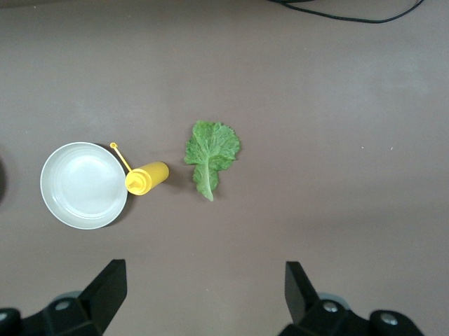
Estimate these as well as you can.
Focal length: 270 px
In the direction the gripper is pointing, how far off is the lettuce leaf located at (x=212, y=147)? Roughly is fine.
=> It's 43 cm.
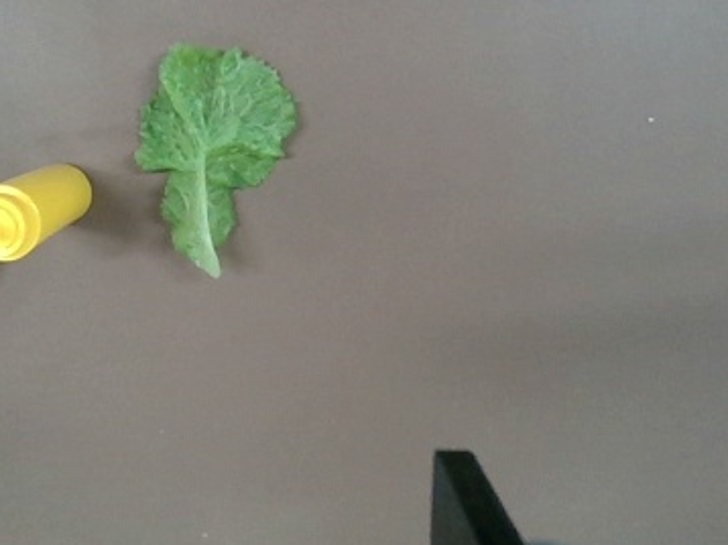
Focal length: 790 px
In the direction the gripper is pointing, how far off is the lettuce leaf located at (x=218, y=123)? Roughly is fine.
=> It's 44 cm.
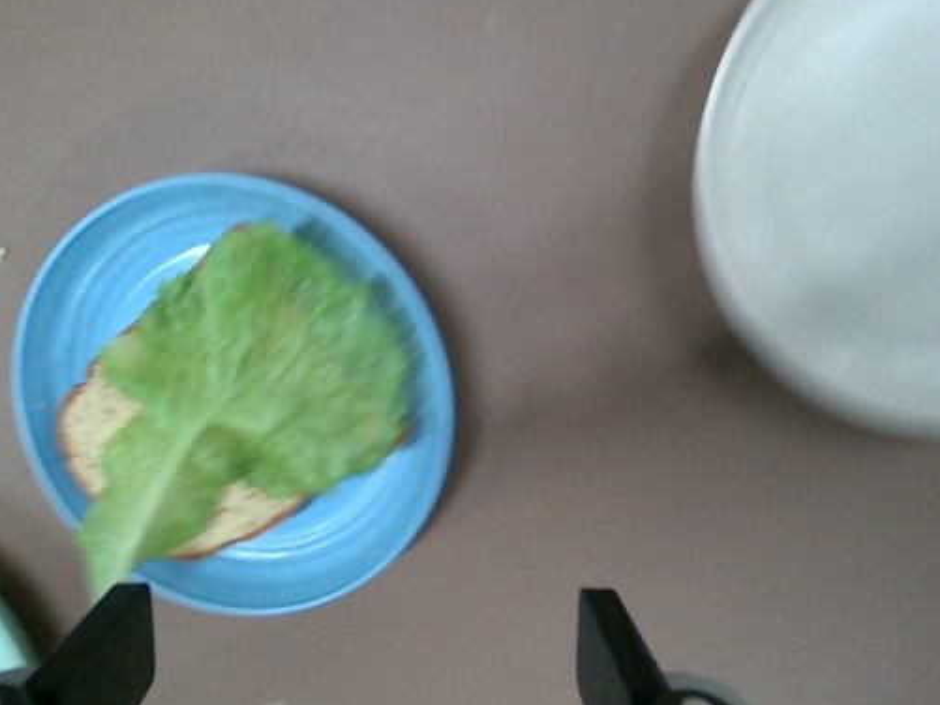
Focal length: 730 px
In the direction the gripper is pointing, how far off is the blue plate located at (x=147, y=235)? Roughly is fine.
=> It's 16 cm.
